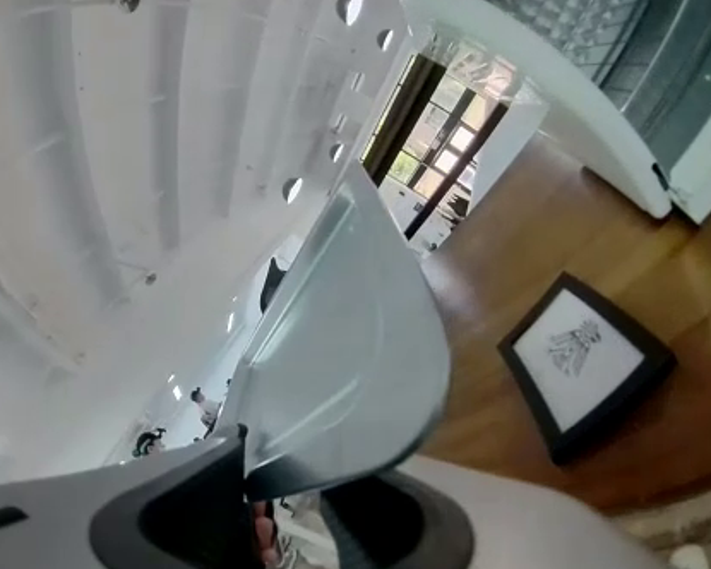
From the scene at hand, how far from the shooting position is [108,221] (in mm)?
2294

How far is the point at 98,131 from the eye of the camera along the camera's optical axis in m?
1.681

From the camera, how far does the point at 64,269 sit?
71.96 inches

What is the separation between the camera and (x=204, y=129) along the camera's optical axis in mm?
3321

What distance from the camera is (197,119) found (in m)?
3.056

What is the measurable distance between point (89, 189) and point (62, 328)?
191.1 centimetres

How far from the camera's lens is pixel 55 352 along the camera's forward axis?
181.3 cm

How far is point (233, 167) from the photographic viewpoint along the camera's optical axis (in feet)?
14.402

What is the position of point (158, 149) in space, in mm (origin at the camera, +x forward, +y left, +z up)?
(2702, 2548, 1964)

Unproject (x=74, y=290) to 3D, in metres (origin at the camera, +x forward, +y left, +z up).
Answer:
(2.066, 3.502, 0.023)

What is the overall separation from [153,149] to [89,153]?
114.7cm

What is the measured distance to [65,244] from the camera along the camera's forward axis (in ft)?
5.768

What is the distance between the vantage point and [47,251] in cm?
151.8

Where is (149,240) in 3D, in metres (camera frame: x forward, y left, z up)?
(3.333, 3.259, 0.809)
